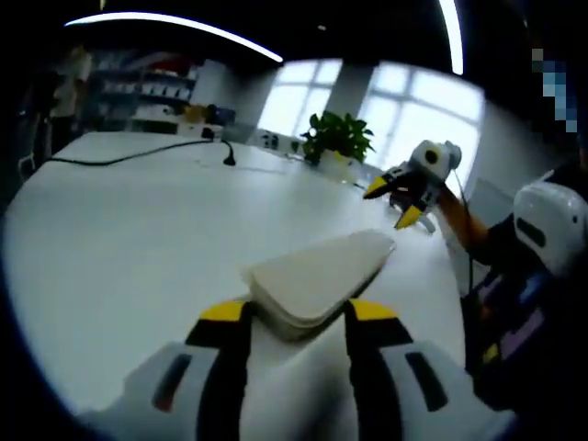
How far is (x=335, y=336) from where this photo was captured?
11.9 cm

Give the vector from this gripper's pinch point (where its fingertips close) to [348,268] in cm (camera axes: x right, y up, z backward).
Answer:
(4.5, 0.7, -3.4)

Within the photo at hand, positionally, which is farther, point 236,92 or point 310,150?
point 236,92

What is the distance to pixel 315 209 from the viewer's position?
0.37m

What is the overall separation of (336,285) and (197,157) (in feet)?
1.60

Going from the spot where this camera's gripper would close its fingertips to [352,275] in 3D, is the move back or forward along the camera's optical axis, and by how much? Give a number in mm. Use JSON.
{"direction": "forward", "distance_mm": 27}

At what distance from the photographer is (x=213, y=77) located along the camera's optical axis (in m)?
3.43

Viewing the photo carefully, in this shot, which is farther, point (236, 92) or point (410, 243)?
point (236, 92)

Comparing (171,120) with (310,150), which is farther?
(171,120)

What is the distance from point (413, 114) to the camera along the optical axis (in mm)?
1956

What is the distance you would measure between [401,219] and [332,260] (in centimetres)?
13.8

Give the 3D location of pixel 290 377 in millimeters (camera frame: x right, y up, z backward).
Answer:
(-5, -89, -81)

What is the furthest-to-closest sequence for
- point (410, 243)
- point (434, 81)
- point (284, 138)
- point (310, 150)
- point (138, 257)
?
point (284, 138)
point (434, 81)
point (310, 150)
point (410, 243)
point (138, 257)

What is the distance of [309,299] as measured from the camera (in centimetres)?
11.1

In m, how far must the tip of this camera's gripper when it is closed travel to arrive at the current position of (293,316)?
0.03

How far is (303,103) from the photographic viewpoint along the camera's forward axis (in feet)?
10.09

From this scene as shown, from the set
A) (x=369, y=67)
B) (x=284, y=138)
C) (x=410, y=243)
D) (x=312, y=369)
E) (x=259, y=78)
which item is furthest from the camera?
(x=259, y=78)

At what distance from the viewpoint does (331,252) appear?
0.580ft

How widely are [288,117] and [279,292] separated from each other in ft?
12.42

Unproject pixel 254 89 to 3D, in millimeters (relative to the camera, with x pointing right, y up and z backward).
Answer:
(-1125, 3189, -3876)

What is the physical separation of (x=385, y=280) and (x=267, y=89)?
460.1 cm

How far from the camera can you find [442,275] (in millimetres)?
289

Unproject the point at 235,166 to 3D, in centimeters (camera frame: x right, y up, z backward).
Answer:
(-17.0, 13.8, -48.0)

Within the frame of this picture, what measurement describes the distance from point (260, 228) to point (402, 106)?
9.172 feet

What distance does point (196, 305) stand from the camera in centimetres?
10.3

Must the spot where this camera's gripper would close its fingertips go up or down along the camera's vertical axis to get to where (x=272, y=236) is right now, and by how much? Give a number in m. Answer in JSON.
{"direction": "up", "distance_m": 0.030}

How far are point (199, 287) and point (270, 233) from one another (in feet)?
0.39
